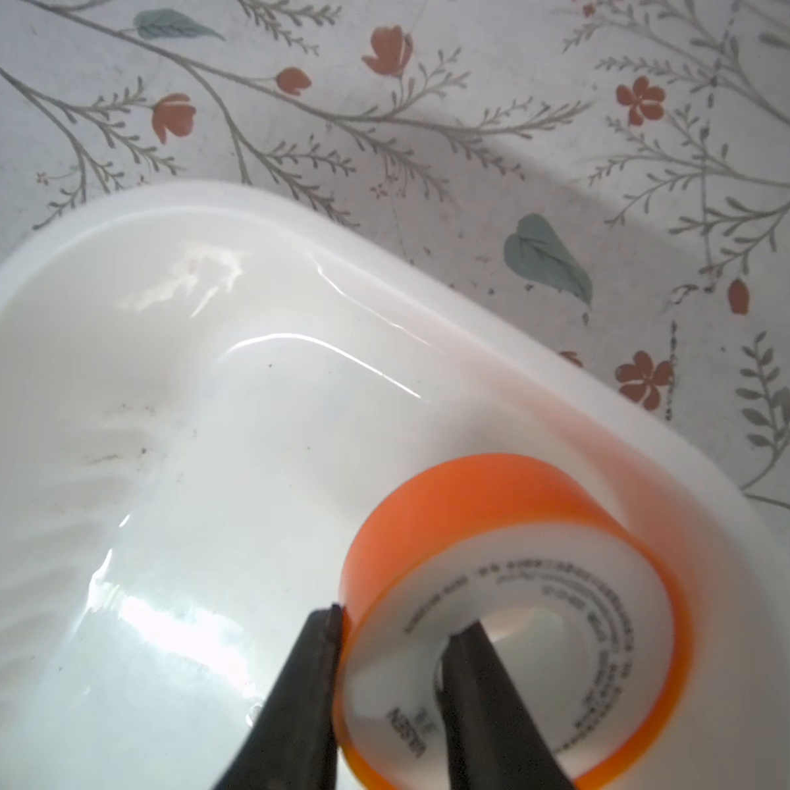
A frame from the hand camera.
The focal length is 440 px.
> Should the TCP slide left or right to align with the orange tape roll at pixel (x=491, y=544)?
right
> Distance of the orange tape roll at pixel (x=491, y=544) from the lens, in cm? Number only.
7.3
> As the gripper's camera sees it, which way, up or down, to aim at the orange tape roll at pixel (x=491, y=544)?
up
